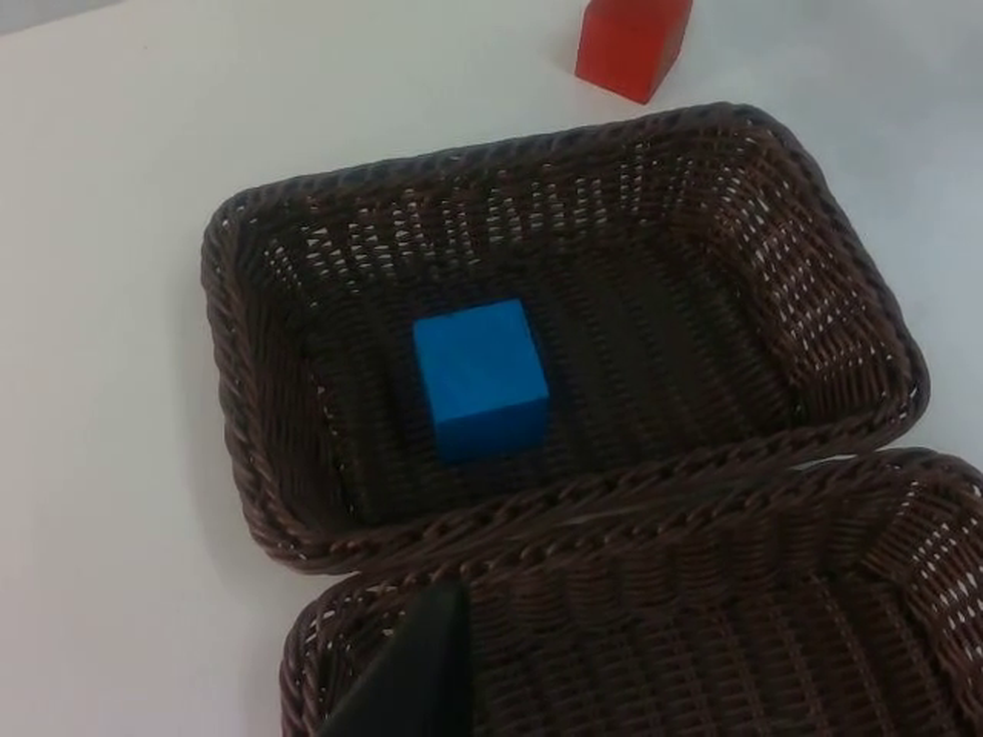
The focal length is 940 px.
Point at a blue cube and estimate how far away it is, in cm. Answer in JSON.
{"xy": [479, 380], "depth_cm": 39.4}
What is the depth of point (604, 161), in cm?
46.7
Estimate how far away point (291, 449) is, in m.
0.39
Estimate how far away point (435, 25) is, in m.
0.59
